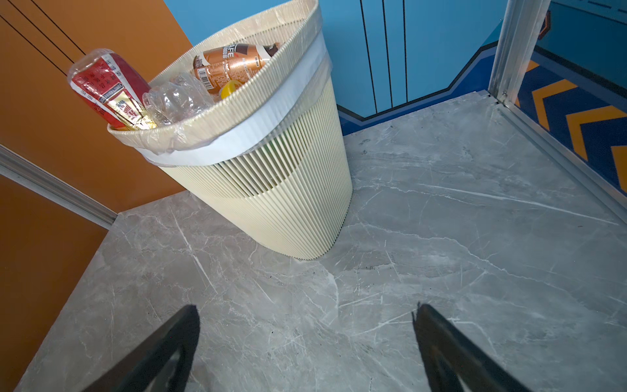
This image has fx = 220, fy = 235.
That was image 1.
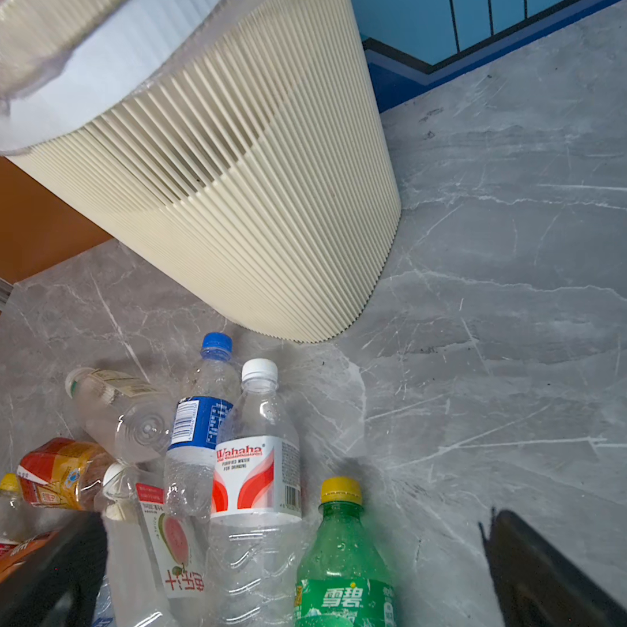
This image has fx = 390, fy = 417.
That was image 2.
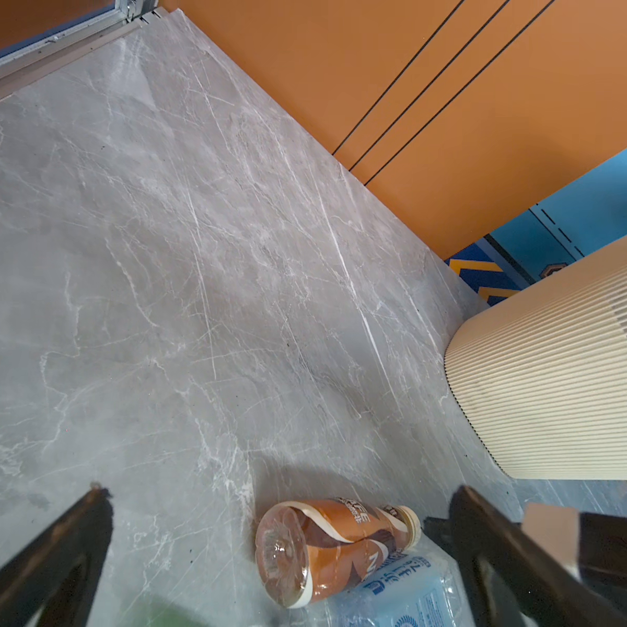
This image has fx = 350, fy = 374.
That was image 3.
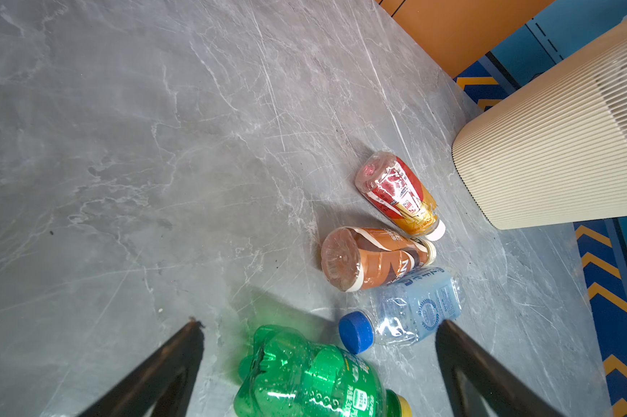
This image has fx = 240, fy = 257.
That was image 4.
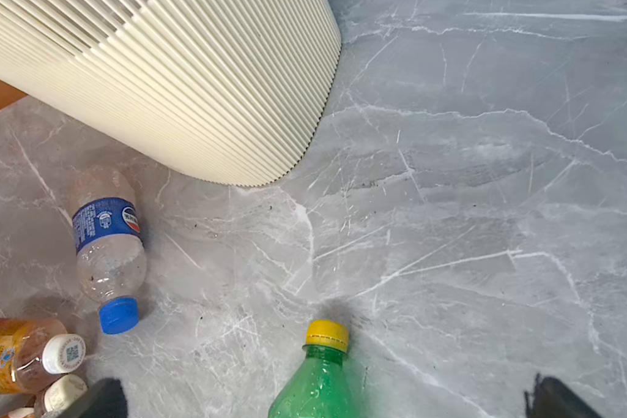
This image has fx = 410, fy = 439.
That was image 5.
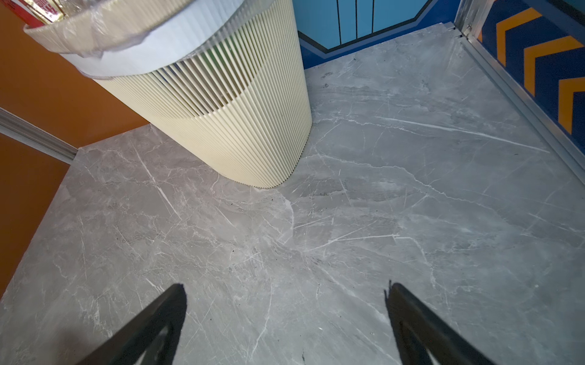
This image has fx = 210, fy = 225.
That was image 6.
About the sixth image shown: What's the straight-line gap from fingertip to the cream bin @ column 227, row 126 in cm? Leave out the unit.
19.0
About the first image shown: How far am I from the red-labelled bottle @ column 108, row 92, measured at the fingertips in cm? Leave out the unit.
28.0
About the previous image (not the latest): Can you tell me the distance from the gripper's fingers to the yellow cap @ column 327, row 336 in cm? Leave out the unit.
19.6
